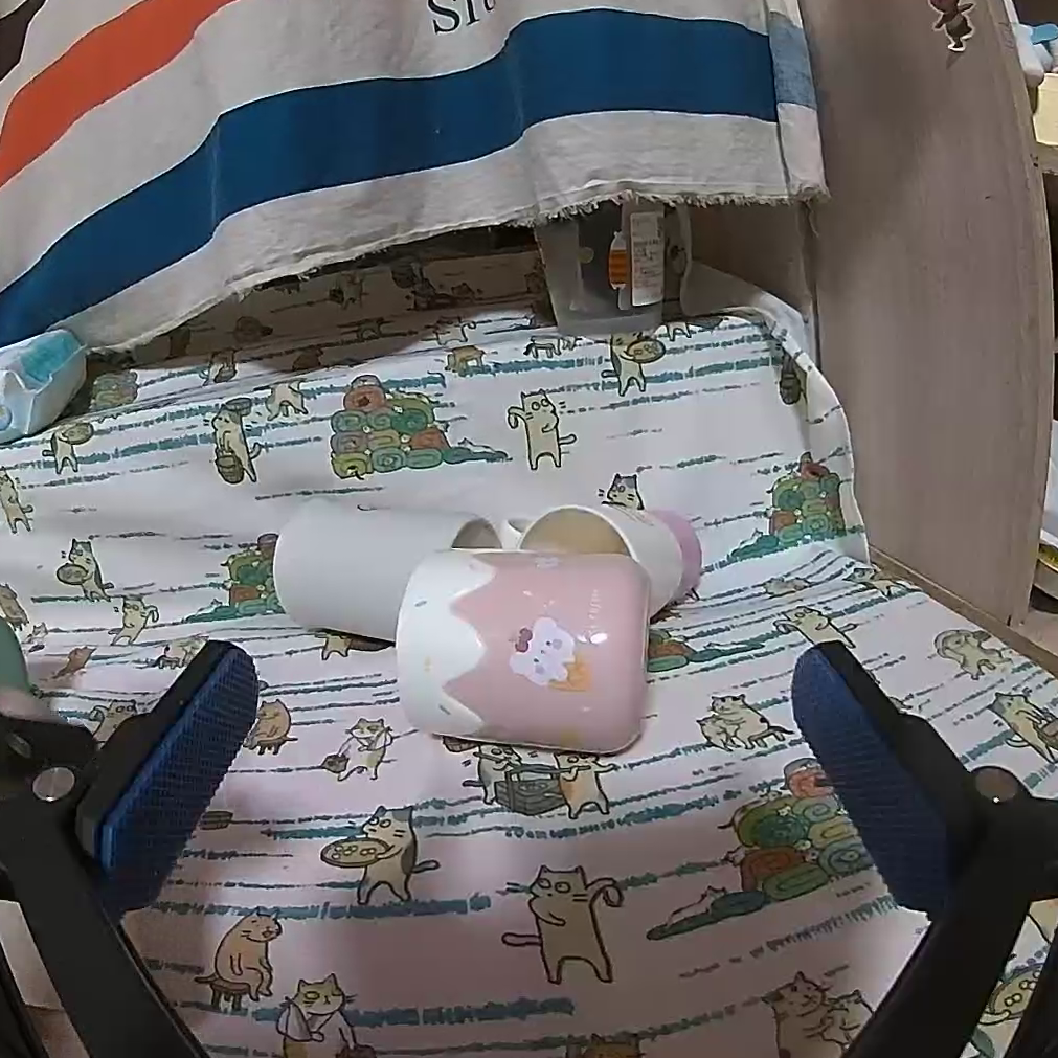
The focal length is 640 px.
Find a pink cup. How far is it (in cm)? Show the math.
Pixel: (518, 648)
Endpoints: (396, 642), (645, 656)
Span in pixels = sqrt((645 - 396)^2 + (656 - 642)^2) = 249 px
Actual span: about 9.4 cm
Depth = focal length * actual span / span in pixels = 640 * 9.4 / 249 = 24.2 cm
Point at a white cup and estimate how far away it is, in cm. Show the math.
Pixel: (344, 563)
Endpoints: (376, 638), (390, 509)
Span in pixels = sqrt((390 - 376)^2 + (638 - 509)^2) = 130 px
Actual span: about 7.3 cm
Depth = focal length * actual span / span in pixels = 640 * 7.3 / 130 = 35.9 cm
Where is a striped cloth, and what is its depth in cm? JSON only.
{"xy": [59, 15], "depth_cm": 30.6}
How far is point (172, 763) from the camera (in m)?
0.076
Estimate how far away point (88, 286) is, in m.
0.399
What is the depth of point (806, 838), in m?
0.186
